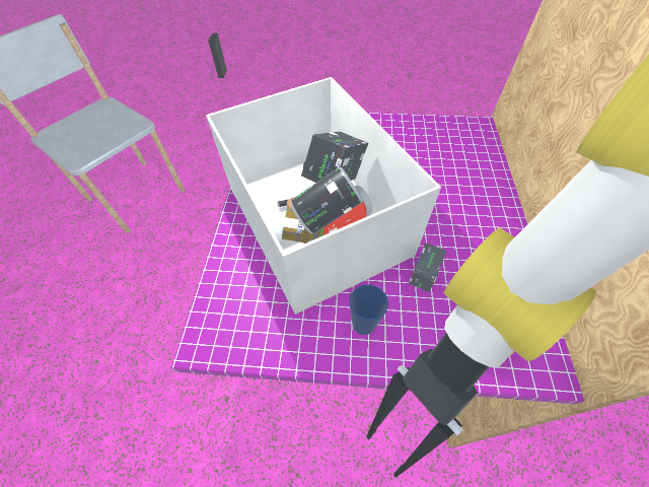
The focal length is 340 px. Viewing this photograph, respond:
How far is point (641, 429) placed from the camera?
131.4 cm

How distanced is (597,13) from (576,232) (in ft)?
2.112

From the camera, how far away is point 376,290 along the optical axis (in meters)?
0.626

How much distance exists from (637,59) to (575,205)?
495 millimetres

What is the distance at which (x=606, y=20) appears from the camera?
0.600 metres

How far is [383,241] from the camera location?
647 mm

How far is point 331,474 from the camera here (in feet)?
4.091

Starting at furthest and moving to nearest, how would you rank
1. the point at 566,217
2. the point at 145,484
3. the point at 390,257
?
the point at 145,484
the point at 390,257
the point at 566,217

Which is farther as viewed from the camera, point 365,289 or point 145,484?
point 145,484

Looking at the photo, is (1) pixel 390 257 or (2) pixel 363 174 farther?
(2) pixel 363 174

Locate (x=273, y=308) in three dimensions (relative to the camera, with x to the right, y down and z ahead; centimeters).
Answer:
(-10.6, 13.5, 70.8)

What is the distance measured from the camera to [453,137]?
3.306ft

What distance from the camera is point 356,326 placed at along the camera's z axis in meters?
0.645

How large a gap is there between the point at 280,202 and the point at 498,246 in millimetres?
591

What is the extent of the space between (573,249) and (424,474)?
1308 mm

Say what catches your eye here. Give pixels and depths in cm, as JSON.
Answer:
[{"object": "cup", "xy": [367, 307], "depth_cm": 68.1}, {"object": "can", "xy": [326, 201], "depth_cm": 57.5}, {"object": "box", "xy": [427, 267], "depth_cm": 69.9}]

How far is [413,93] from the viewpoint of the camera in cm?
259.7

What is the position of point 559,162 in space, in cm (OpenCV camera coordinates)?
(48.7, -16.7, 71.3)
